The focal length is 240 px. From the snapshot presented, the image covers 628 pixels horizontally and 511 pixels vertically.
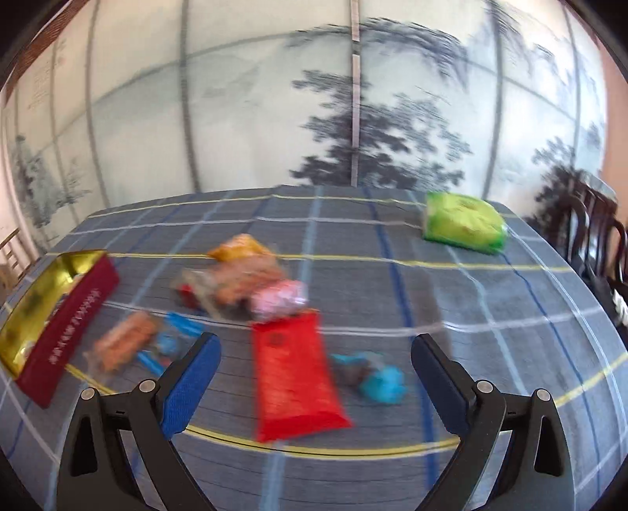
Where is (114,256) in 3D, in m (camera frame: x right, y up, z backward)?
(-0.366, 0.018, -0.329)

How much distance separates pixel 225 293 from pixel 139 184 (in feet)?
2.65

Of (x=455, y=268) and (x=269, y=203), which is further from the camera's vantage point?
(x=269, y=203)

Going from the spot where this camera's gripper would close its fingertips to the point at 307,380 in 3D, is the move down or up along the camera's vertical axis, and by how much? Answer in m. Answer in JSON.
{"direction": "down", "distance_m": 0.046}

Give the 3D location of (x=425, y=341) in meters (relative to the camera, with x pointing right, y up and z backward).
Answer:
(0.047, -0.032, -0.093)

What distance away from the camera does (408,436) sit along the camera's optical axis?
131 mm

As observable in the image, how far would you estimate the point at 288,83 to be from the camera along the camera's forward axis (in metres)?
0.51

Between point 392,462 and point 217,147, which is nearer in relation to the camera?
point 392,462

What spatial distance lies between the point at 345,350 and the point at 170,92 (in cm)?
82.7

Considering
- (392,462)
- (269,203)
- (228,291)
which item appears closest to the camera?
(392,462)

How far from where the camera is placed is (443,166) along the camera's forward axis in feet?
2.08

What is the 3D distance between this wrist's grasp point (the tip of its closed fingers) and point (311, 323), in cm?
8.1

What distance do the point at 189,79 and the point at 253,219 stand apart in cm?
54.6

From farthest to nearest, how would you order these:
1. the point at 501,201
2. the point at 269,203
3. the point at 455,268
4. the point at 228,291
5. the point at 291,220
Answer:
the point at 501,201
the point at 269,203
the point at 291,220
the point at 455,268
the point at 228,291

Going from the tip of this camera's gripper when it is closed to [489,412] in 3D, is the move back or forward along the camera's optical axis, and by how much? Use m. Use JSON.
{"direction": "back", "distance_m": 0.080}

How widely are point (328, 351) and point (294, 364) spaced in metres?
0.04

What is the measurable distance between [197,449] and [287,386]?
8.7 cm

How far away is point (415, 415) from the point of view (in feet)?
0.47

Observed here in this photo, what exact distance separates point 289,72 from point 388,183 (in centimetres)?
43.0

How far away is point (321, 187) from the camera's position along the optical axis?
53.5 centimetres

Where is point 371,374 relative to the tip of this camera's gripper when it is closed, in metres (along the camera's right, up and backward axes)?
(0.037, -0.037, -0.020)

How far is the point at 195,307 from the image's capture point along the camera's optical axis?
231 mm

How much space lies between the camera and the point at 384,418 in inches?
5.73

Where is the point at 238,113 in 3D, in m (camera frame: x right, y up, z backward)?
(-0.215, 0.430, -0.559)

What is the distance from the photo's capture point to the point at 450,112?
52.7 centimetres

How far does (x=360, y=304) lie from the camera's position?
241 mm

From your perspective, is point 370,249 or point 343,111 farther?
point 343,111
